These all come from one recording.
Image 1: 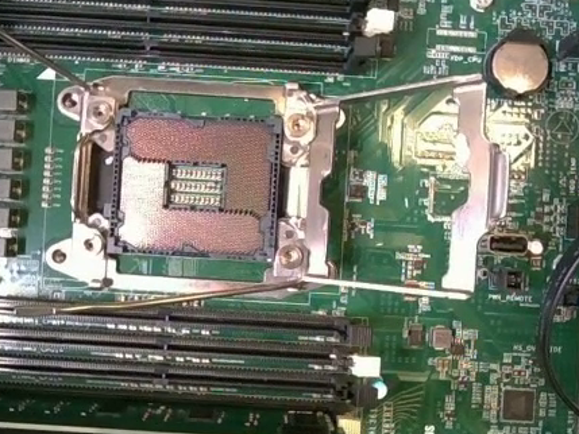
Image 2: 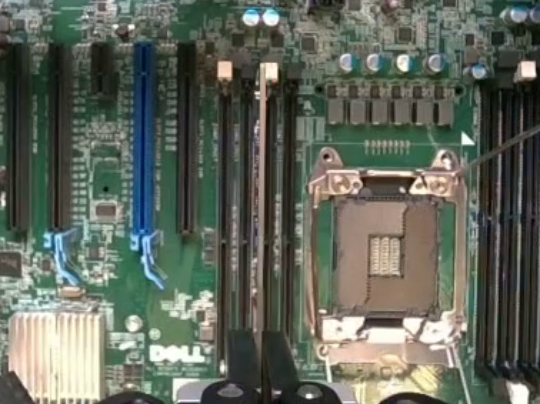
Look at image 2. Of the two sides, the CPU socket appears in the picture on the right.
